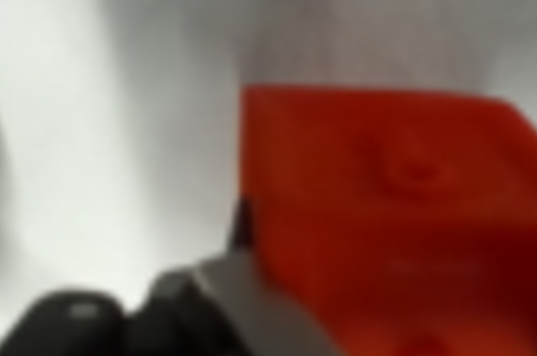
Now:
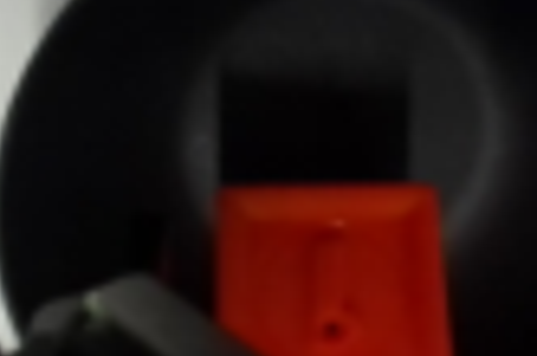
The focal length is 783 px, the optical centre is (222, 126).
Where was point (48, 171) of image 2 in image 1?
out of view
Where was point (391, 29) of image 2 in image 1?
out of view
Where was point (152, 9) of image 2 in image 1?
out of view
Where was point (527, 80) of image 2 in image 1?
out of view
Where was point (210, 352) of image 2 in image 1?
on the gripper
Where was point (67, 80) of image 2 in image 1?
out of view
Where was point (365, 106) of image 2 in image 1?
out of view
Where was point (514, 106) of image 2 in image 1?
out of view
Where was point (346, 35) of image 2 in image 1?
out of view
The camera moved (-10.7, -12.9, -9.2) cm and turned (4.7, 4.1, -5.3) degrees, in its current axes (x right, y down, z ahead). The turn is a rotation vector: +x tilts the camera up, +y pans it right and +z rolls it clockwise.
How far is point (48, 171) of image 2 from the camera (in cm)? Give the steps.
Same point in image 1: out of view, so can't triangulate
Estimated depth ≈ 19.1 cm
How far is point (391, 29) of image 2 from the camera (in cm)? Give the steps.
Same point in image 1: out of view, so can't triangulate
Estimated depth ≈ 22.2 cm
